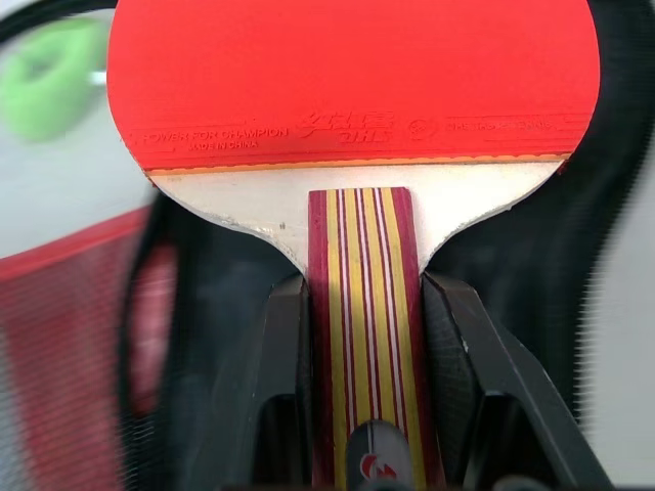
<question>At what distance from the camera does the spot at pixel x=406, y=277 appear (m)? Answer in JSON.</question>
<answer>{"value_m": 0.09}</answer>
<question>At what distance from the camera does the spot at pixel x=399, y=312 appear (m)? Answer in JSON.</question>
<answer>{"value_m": 0.08}</answer>
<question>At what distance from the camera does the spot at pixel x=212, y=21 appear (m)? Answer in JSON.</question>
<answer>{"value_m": 0.11}</answer>
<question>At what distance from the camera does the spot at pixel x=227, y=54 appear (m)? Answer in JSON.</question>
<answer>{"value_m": 0.11}</answer>
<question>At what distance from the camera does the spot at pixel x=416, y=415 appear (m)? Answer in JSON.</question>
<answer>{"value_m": 0.08}</answer>
